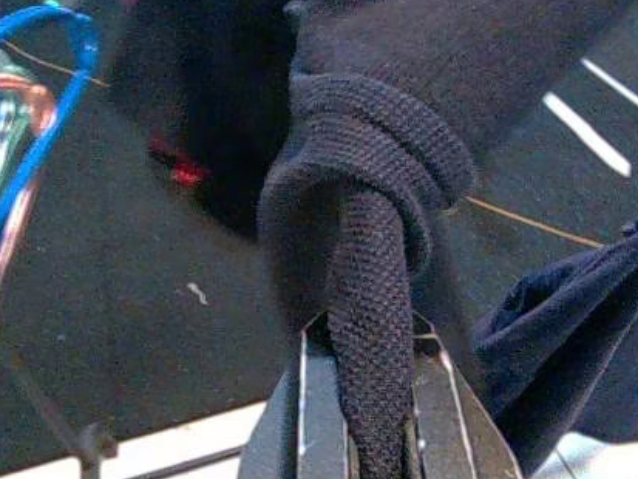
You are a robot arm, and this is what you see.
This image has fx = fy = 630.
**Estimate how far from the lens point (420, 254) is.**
9.5 centimeters.

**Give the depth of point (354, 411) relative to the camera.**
7.4 centimeters.

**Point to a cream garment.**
I don't see a cream garment.

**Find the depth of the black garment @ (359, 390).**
7.5 centimeters.

